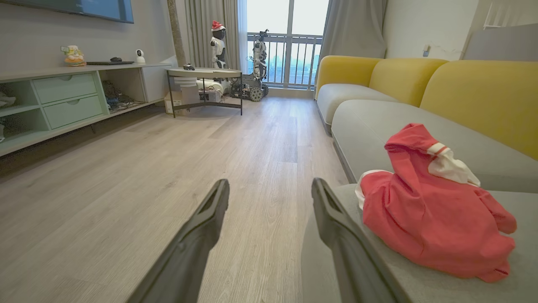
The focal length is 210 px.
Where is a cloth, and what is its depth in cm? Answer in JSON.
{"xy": [438, 219], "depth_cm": 26.7}
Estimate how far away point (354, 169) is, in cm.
99.6
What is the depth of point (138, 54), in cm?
223.2
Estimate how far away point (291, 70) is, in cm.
374.7
